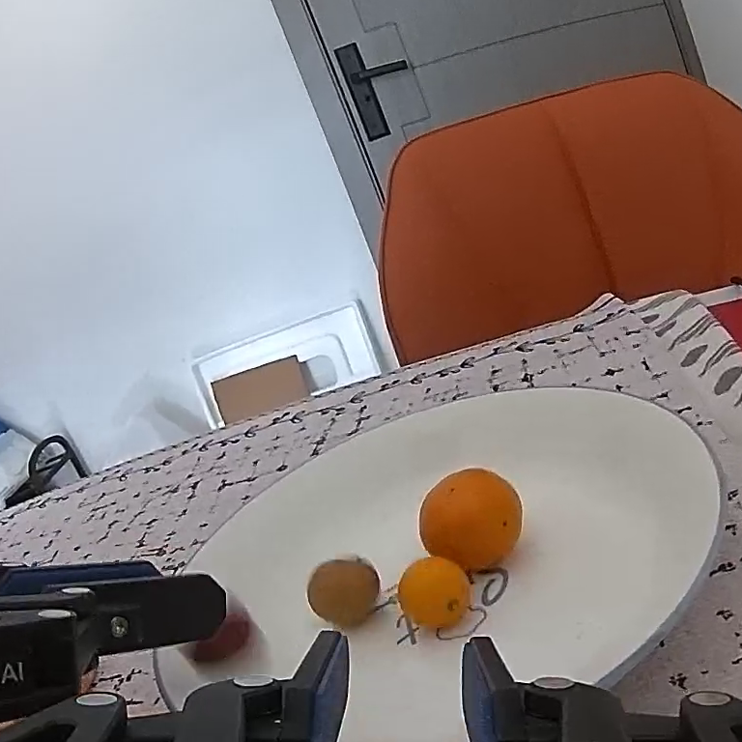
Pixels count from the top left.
With left and right reversed by mistake, which of the small orange fruit at <470, 517> or the brown kiwi-like fruit at <341, 587> would be picked as 'the one on the left'?
A) the brown kiwi-like fruit
B) the small orange fruit
-> B
Suppose you trimmed away the right half of the picture. Would most of the white plate at <620, 487> remain?
A) no
B) yes
-> A
If this picture were rotated 180 degrees, would the brown kiwi-like fruit at <341, 587> end up to the right or left of the small orange fruit at <470, 517>?
A) left
B) right
-> B
Which side of the image centre has room free of the white plate at <620, 487>, right or left?
A) left
B) right
-> A
